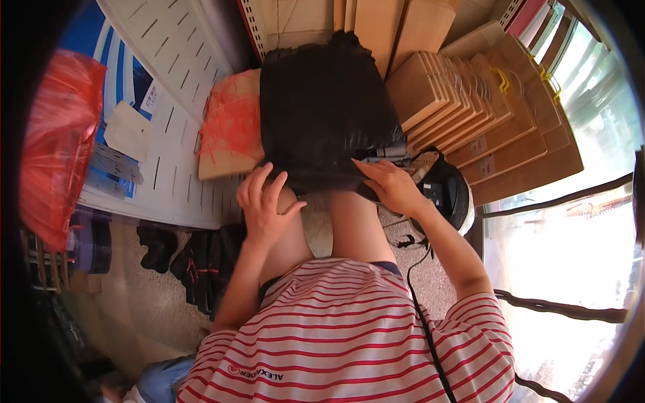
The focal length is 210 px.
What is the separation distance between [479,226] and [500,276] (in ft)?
0.94

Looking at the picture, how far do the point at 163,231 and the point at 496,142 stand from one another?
1.49 m

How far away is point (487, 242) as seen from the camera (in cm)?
84.4

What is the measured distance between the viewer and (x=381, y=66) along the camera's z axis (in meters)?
0.77

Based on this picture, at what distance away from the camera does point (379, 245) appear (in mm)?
520

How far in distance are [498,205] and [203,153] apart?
142.8 centimetres

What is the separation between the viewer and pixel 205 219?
0.61 meters

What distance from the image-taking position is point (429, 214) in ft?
1.12

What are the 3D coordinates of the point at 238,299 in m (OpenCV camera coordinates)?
(-0.188, 0.198, 0.336)

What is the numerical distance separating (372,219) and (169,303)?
1281 mm

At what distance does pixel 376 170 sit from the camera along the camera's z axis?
372mm

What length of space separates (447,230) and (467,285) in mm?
117

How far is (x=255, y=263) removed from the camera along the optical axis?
0.36 metres

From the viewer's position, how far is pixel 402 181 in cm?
35.8

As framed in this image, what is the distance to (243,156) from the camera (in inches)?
21.11

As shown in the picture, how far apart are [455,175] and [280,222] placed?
1.866 feet

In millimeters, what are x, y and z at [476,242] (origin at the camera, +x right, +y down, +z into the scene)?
(726, 231, 863)

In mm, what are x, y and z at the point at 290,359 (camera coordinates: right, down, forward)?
(-48, 177, 171)
